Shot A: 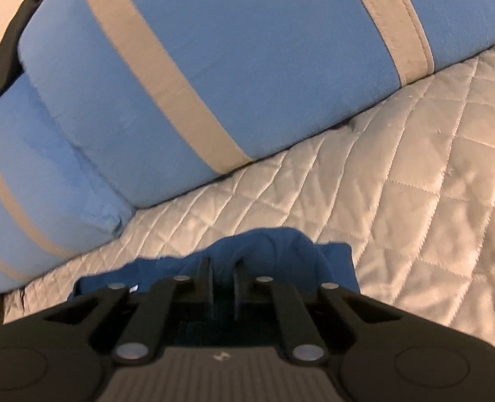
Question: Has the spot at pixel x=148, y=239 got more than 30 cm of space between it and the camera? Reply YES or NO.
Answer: YES

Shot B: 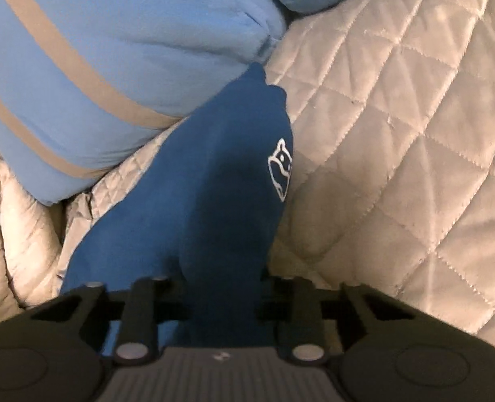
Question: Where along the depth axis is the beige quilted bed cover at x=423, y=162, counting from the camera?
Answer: approx. 12.8 cm

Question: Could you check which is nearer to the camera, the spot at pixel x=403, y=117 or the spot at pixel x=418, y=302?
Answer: the spot at pixel x=418, y=302

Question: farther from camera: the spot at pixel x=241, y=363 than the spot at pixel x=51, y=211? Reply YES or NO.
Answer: NO

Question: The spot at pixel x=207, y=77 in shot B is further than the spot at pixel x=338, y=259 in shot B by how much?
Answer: approx. 11.6 cm

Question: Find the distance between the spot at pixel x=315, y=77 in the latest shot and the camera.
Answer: approx. 19.9 cm

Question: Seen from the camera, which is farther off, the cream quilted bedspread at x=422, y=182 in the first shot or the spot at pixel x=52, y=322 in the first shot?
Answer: the cream quilted bedspread at x=422, y=182 in the first shot

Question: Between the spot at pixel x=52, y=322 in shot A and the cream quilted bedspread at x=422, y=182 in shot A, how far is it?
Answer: approx. 21.8 cm

